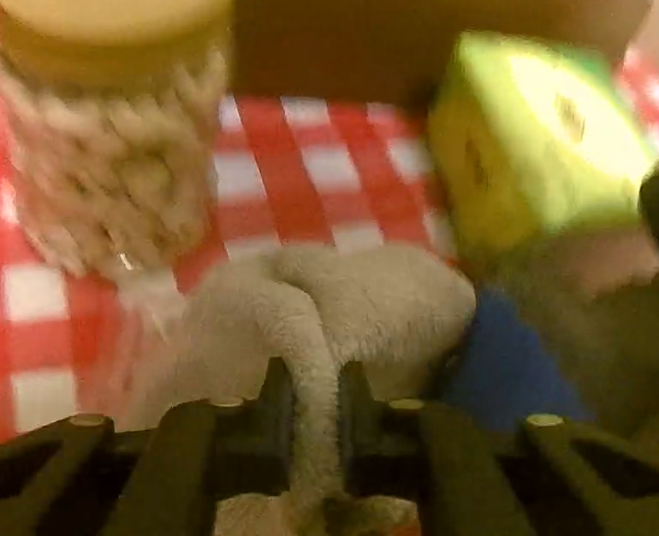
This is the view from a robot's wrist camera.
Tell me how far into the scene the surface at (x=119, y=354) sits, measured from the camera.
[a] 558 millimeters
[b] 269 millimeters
b
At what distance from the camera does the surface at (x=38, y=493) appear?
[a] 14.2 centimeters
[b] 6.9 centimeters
b
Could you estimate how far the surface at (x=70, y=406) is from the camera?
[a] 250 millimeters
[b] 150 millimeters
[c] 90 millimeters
a
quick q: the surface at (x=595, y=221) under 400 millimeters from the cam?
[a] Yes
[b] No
a
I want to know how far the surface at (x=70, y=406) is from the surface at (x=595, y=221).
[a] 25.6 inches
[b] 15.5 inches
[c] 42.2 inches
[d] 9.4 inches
d
